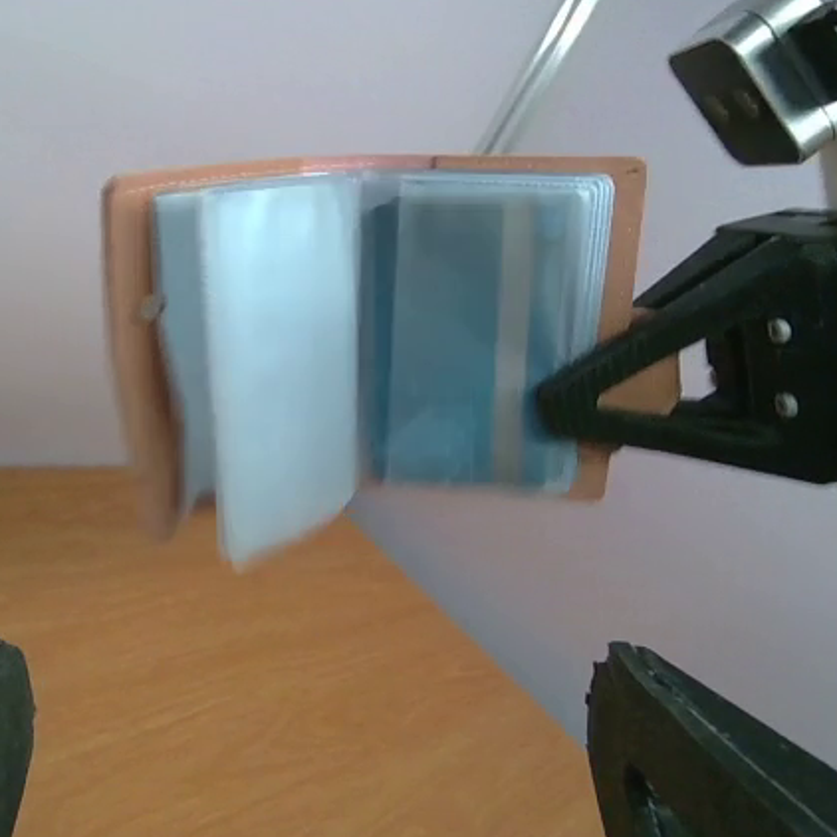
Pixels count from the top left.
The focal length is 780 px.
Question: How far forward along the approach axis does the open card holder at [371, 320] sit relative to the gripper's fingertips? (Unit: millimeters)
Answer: About 148 mm.

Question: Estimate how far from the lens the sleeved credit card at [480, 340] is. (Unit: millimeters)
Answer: 226 mm.

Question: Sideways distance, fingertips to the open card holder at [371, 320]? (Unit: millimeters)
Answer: Looks like 17 mm right.

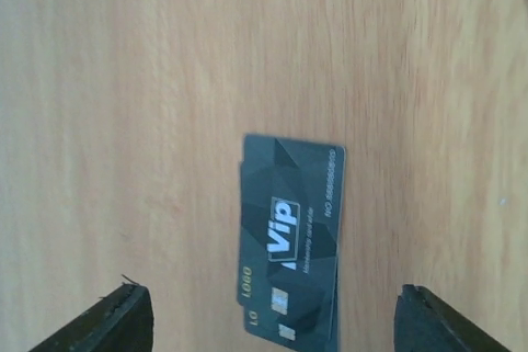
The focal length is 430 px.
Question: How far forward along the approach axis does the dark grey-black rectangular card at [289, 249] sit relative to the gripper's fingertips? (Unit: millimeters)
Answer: About 83 mm.

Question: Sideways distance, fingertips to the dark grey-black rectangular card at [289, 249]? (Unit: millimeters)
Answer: Looks like 7 mm right.

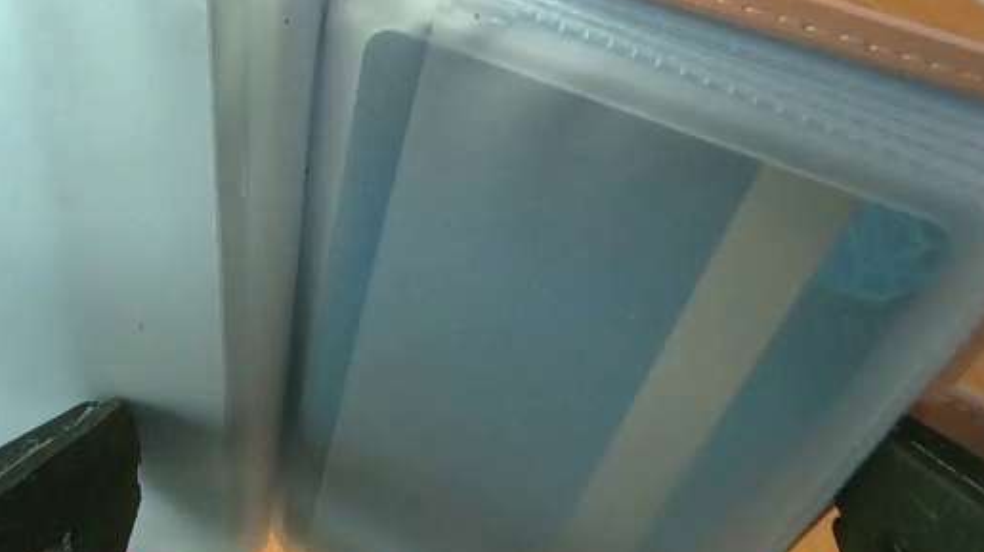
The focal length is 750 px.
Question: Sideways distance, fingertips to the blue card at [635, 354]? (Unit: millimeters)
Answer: Looks like 16 mm right.

